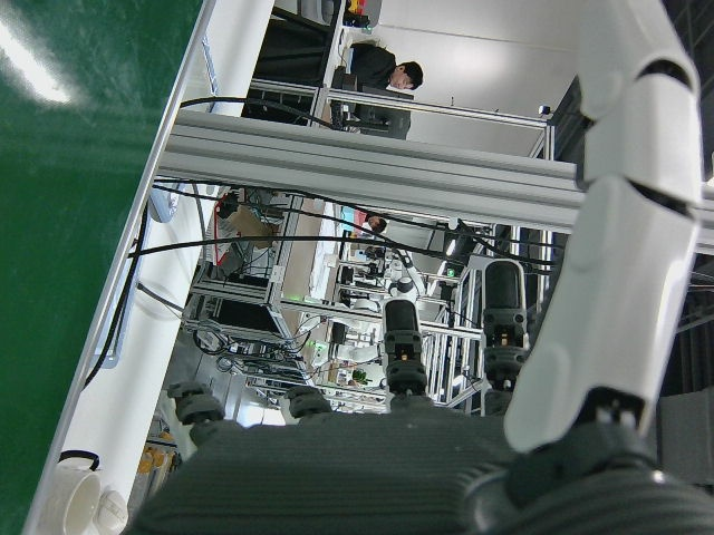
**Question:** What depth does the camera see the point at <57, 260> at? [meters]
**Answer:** 0.25 meters.

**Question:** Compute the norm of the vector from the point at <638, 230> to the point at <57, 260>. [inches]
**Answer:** 10 inches.

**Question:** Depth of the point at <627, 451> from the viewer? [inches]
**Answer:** 3 inches.

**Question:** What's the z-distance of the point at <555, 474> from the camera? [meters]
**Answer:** 0.09 meters.

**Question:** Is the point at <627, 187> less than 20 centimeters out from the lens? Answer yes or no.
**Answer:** Yes.

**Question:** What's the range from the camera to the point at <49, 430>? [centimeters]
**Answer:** 26 centimeters.

